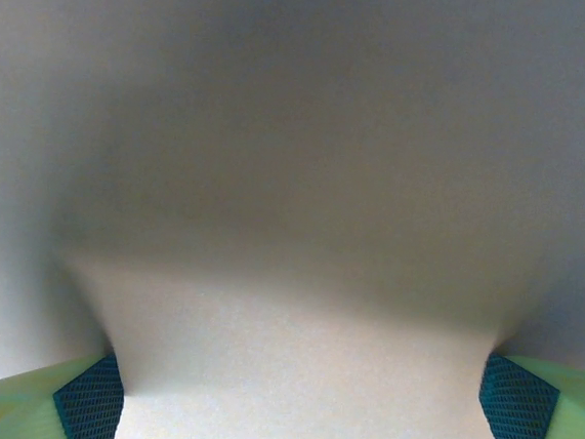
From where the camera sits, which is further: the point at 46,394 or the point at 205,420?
the point at 205,420

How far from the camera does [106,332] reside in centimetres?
8.8

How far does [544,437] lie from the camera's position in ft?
0.23

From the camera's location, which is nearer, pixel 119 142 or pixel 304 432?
pixel 119 142

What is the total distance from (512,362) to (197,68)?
83mm

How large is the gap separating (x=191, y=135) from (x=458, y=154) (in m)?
0.05

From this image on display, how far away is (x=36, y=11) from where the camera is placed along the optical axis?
6.3 centimetres

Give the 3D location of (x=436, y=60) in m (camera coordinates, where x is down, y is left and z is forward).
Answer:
(-0.025, -0.023, 0.064)

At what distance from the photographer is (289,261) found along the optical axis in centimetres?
7.9

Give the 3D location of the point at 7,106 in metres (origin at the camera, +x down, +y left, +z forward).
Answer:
(-0.019, 0.049, 0.069)

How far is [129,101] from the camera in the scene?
0.07m

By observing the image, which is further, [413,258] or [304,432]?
[304,432]

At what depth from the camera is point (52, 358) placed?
0.299 feet

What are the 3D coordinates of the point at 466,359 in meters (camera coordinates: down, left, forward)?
(0.031, -0.039, 0.088)

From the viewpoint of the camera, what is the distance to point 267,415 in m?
0.10

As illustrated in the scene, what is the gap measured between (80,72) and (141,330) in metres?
0.05

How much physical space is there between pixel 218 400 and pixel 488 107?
0.277 ft

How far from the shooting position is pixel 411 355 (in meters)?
0.09

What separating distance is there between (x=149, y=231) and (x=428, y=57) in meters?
0.06

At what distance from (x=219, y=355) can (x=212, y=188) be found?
0.04 metres

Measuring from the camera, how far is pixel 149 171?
73 millimetres
